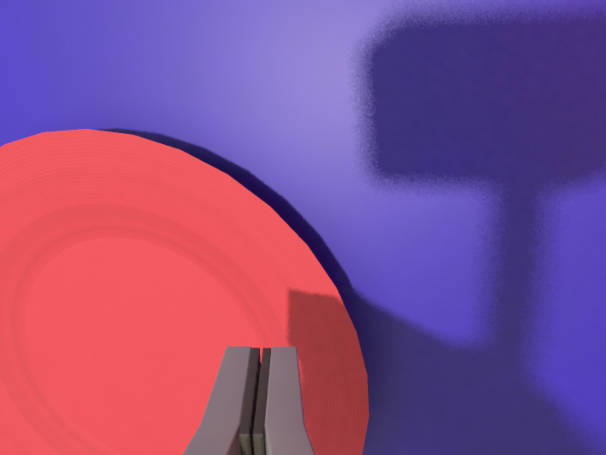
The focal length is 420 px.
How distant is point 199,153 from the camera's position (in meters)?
0.159

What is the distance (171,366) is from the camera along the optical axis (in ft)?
0.613

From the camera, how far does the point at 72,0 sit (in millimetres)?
151

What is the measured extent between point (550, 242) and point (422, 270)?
0.043 metres

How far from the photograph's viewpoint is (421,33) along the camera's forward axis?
0.131 metres

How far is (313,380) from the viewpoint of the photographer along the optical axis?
16.4 centimetres

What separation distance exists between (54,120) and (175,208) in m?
0.064

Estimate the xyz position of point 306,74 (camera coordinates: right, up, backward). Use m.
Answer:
(0.001, 0.051, -0.142)

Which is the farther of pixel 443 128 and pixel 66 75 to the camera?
pixel 66 75

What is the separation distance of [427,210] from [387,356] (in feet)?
0.201

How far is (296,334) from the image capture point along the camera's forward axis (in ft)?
0.525

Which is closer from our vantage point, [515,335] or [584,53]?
[584,53]

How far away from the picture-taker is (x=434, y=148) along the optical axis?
0.141 m

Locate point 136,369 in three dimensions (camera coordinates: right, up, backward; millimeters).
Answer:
(-75, -64, -192)

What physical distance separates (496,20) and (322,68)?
0.054 m

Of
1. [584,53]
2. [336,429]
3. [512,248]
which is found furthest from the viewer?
[336,429]

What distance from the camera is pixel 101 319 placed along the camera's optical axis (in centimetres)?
18.7

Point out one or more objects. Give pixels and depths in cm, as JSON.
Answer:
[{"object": "plate", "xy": [152, 300], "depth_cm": 17.8}]
